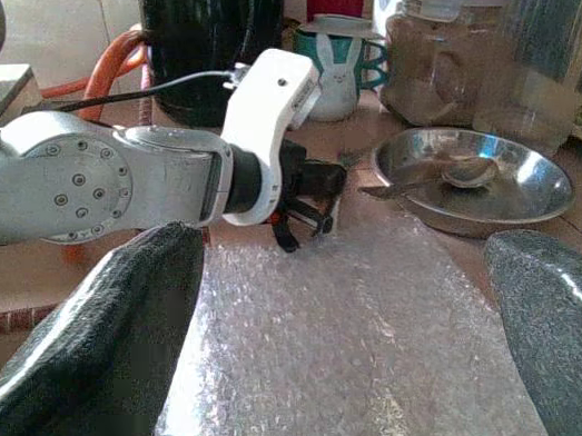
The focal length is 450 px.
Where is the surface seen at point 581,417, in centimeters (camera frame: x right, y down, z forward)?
(4.4, 3.0, 6.5)

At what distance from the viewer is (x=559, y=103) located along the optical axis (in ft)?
1.370

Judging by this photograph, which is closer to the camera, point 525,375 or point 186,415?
point 525,375

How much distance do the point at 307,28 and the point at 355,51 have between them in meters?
0.058

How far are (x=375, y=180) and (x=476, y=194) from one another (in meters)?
0.090

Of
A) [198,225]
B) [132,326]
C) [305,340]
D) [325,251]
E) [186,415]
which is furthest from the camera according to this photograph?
[325,251]

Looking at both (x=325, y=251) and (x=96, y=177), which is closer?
(x=96, y=177)

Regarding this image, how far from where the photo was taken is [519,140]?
0.434 meters

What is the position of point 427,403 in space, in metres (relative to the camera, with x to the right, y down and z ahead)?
(0.064, 0.086, 0.204)

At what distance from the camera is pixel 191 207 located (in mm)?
266

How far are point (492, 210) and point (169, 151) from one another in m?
0.269

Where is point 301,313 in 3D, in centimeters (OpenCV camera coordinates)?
(0.6, 5.4, 25.4)

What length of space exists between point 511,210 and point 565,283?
13.01 inches

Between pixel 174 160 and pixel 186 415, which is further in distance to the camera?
pixel 174 160

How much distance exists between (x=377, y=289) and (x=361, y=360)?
55 mm

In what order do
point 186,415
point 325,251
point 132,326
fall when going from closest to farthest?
point 132,326
point 186,415
point 325,251

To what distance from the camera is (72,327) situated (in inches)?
2.44

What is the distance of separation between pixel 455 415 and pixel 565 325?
0.151m

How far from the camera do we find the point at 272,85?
298 millimetres

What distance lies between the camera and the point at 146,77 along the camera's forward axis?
0.559 meters

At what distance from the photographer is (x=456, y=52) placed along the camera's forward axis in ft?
1.464

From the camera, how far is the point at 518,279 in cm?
8.4

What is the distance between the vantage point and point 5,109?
61.6 centimetres
